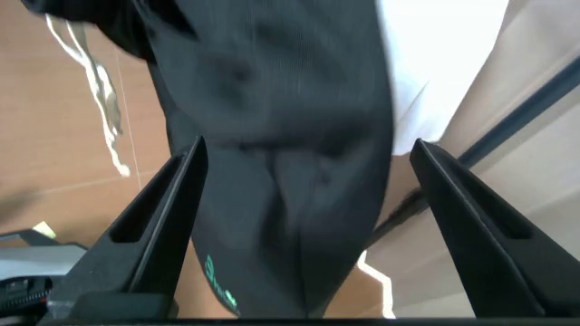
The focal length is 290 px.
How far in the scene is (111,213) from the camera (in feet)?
3.64

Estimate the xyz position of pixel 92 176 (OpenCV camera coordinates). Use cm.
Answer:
(-79.9, 4.8, 117.3)

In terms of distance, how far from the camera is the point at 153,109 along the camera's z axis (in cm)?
146.6

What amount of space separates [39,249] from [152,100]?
912 mm

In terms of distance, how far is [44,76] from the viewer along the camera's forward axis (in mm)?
1376

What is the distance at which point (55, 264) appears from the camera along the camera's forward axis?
2.573 ft

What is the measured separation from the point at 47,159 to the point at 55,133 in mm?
139

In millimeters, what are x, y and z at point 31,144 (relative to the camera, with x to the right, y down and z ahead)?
(-1055, -83, 1170)

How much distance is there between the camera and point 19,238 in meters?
0.79

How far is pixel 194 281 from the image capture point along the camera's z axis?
1.05 meters

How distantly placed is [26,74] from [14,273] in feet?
3.49

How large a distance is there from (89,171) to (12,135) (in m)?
0.35

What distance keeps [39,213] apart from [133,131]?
0.49 metres

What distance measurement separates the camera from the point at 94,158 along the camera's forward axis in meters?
1.22

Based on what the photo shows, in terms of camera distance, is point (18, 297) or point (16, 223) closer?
point (18, 297)

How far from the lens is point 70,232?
1.03m

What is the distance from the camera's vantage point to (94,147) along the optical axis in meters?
1.25

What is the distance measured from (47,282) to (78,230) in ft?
1.07

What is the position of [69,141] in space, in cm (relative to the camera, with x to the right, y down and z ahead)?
(-94.0, -9.8, 122.8)
